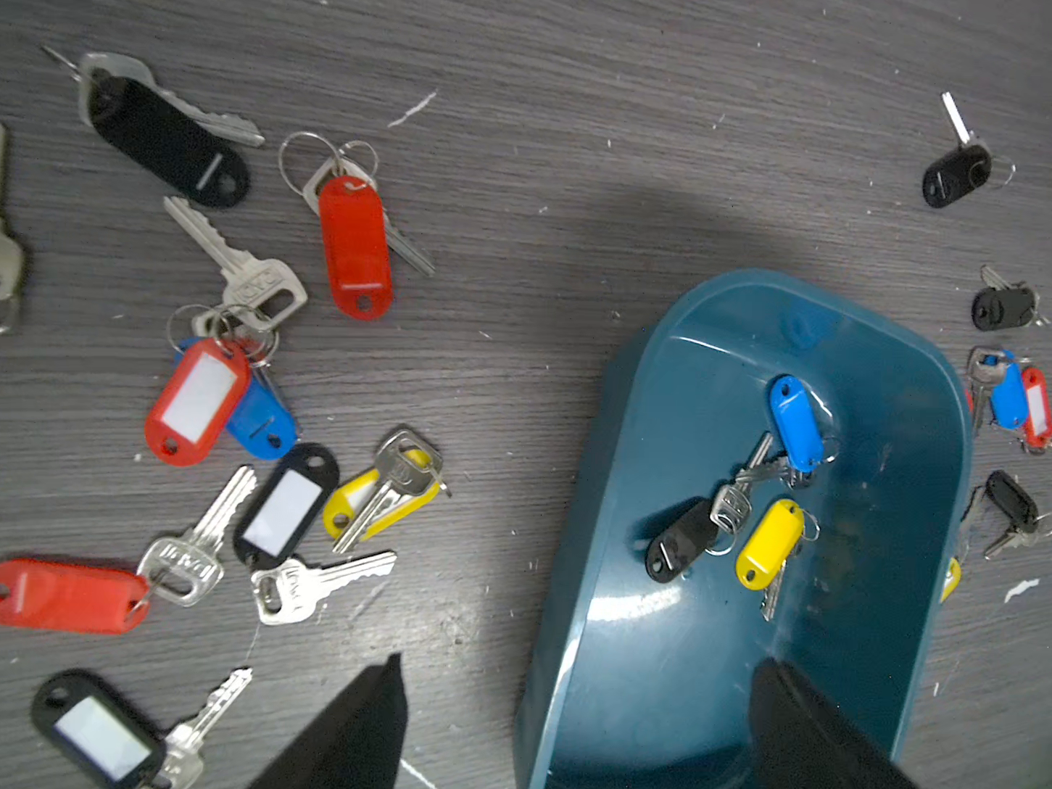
Prompt: If a divider is placed between the red tag at (201, 397) and the blue tag at (790, 400), on which side of it in the image does the red tag at (201, 397) end up, left or right?
Response: Left.

Prompt: If the left and right halves of the photo were swapped, would the silver key at (181, 769) end up in the right half?
Response: Yes.

Prompt: Suppose the silver key at (181, 769) is dragged straight away from the blue tag at (790, 400). Which way does it move in the camera's view, right or left?
Response: Left.

Prompt: Should a rope on the red-tagged key at (31, 593) be pulled leftwards to centre it in the frame?
Response: No.

Prompt: Moving at the same steady speed straight from the camera, which could the gripper reach last, the red-tagged key at (31, 593) or the blue tag at (790, 400)?
Response: The blue tag.

Prompt: If a scanner bar swept this photo starting at its right side, which would it pass over later, the red tag at (201, 397) or the red-tagged key at (31, 593)?
Response: The red-tagged key.

